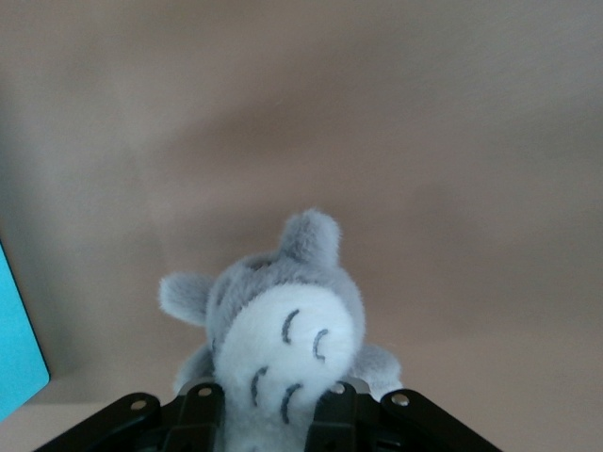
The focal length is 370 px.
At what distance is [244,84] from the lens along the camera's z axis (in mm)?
261

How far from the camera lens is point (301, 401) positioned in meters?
0.11

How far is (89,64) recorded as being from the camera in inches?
11.45

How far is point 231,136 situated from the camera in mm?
273

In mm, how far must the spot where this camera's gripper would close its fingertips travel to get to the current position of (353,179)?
140

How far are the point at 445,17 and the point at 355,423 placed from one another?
0.756 ft

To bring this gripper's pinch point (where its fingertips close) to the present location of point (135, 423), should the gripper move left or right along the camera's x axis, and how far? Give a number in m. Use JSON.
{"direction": "left", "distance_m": 0.037}

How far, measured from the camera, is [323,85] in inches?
9.73

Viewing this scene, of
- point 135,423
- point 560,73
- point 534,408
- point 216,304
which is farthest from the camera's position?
point 534,408

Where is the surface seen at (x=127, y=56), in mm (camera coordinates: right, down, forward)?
(-137, -133, 281)

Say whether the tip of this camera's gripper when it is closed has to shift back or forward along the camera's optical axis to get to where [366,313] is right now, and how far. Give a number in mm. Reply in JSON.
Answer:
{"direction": "forward", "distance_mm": 113}

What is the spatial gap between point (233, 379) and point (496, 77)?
22.5 cm

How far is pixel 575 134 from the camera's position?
0.713 ft

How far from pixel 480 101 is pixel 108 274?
1.092 feet

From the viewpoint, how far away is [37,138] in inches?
12.66

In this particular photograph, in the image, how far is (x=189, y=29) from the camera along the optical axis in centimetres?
26.3

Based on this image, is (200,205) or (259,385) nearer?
(259,385)

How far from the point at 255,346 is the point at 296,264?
0.03 meters

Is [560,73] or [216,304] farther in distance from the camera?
[560,73]

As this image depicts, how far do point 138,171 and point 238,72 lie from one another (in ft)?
0.39

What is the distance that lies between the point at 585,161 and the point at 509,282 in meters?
0.09

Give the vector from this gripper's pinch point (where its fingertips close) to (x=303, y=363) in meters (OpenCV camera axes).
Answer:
(0.011, -0.019, -0.056)

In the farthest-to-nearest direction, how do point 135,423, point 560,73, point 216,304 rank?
1. point 560,73
2. point 216,304
3. point 135,423

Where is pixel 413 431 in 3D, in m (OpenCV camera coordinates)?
(0.029, 0.055, 0.096)

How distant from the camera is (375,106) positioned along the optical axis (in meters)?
0.24

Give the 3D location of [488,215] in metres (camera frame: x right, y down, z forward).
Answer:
(0.122, -0.008, 0.240)
